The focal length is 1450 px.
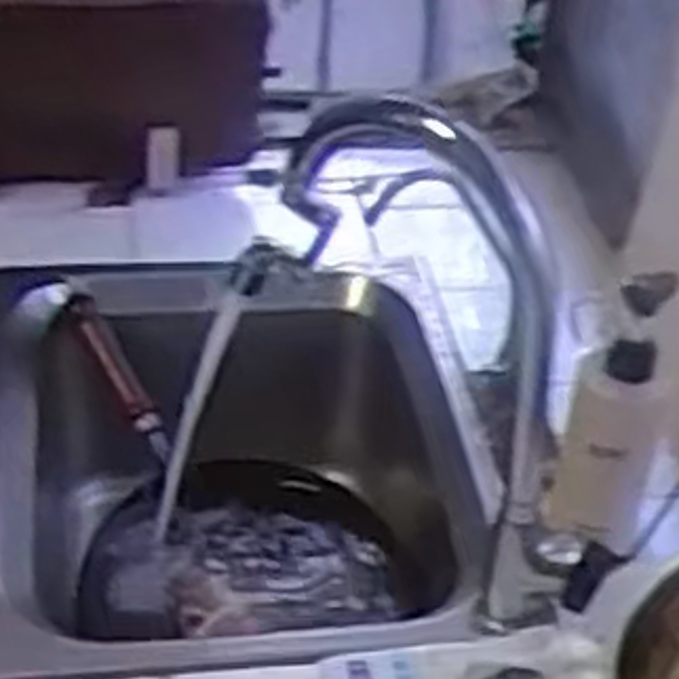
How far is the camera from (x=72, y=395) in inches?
49.85

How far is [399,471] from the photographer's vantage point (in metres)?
1.296

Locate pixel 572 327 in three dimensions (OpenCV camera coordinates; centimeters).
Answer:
(18.2, -0.9, 113.3)

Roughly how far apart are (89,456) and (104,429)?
0.034 metres

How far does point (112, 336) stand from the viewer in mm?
1251

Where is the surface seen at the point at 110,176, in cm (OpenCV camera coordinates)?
(-20.5, -14.5, 135.4)

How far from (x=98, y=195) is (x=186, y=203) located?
83mm

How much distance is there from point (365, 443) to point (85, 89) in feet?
1.264

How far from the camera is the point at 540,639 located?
36.26 inches

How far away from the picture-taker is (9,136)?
52.52 inches

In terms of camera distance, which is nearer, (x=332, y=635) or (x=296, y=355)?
(x=332, y=635)

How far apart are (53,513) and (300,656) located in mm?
432

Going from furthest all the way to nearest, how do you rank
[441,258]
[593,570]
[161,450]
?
[441,258]
[161,450]
[593,570]

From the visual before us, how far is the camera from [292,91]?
1.482m

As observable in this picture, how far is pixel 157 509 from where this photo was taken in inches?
46.02

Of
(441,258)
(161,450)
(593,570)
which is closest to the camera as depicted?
(593,570)

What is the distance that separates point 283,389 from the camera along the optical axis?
1.304 metres

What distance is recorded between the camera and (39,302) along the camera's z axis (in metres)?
1.252

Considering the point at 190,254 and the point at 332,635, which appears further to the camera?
the point at 190,254

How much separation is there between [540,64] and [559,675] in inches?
28.92

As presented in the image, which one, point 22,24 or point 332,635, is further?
point 22,24

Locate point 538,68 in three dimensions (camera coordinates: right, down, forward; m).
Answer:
(0.197, -0.264, 1.459)

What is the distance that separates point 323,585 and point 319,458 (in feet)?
0.617
